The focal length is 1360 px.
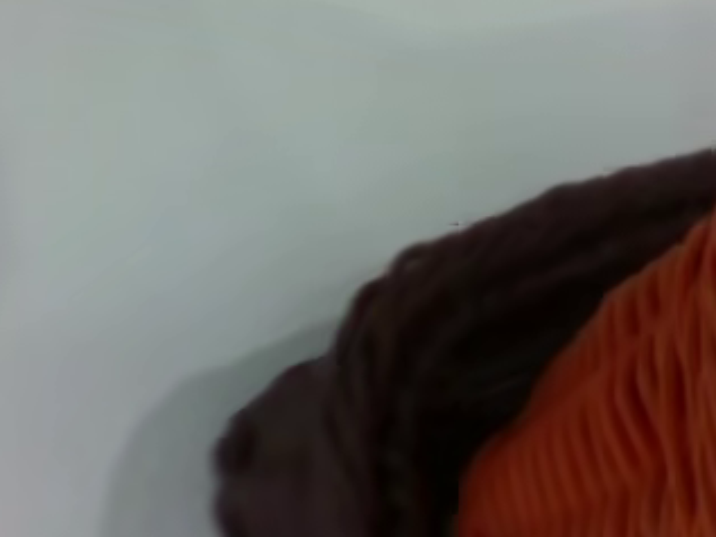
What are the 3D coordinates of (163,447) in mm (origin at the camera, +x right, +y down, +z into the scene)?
(-44, 41, 313)

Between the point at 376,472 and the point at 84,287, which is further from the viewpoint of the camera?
the point at 84,287

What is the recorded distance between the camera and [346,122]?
345 millimetres

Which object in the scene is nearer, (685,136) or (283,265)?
(283,265)

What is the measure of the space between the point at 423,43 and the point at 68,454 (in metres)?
0.143

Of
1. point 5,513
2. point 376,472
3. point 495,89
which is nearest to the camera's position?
point 376,472

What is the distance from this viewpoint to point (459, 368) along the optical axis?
24.7 centimetres

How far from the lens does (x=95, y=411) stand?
0.303m

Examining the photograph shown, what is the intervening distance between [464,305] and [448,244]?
1.1 centimetres

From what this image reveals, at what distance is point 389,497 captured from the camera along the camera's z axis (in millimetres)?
230

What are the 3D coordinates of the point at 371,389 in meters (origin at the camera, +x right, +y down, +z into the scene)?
(0.002, 0.020, 0.231)

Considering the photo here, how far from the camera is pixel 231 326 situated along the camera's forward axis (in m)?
0.324

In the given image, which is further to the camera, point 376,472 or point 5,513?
point 5,513

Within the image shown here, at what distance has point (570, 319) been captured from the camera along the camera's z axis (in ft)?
0.861

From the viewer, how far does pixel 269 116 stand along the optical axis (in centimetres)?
33.2

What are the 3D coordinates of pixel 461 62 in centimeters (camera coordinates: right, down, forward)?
(2.8, -5.6, 36.9)

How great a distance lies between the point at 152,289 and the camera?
12.27 inches

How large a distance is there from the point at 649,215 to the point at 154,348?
115 mm

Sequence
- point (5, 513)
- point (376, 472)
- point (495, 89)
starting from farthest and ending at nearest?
point (495, 89) → point (5, 513) → point (376, 472)

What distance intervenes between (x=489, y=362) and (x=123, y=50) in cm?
11.6

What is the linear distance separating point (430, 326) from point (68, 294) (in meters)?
0.097

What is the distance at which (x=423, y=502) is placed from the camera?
0.774 ft
